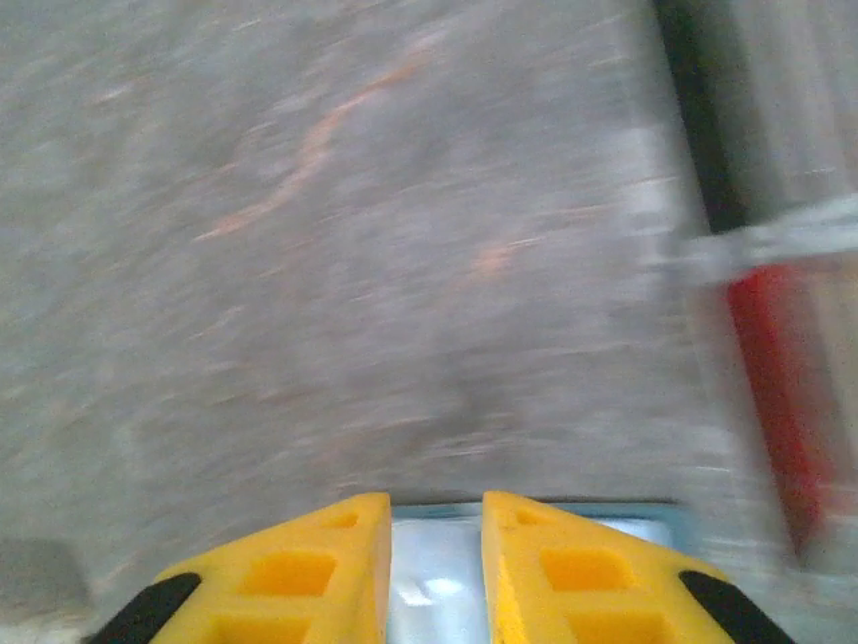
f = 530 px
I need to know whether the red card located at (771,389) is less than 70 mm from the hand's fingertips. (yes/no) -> No
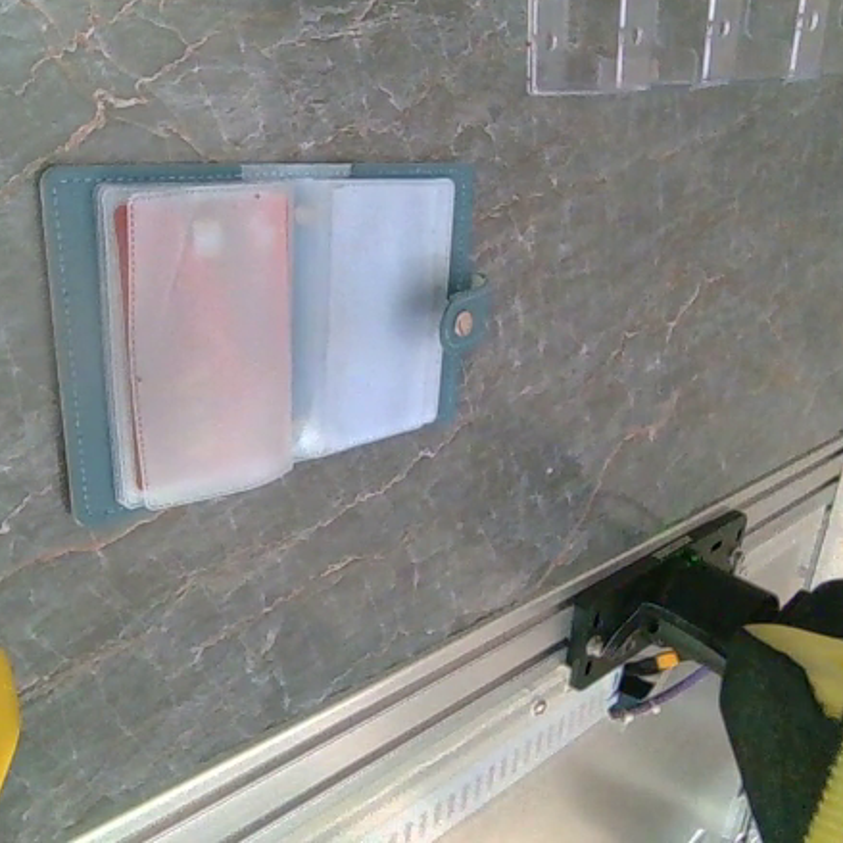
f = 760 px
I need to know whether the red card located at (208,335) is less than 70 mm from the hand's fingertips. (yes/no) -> No
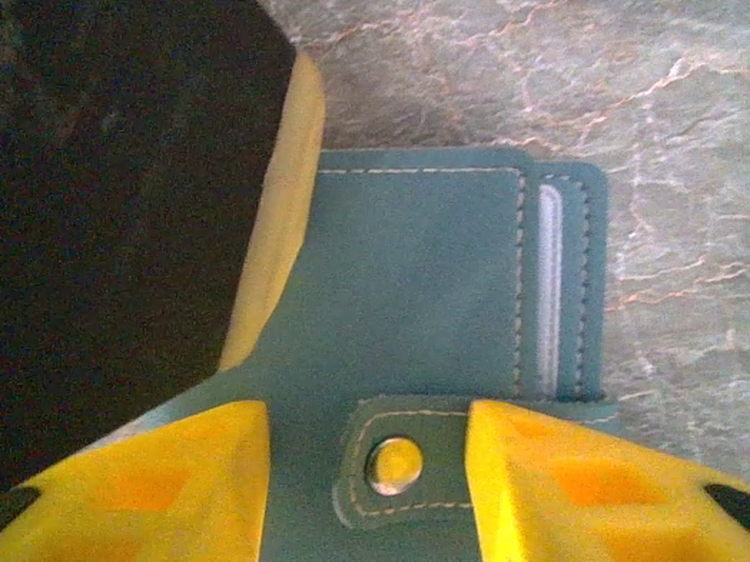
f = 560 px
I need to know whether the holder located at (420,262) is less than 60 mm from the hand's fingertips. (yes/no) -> Yes
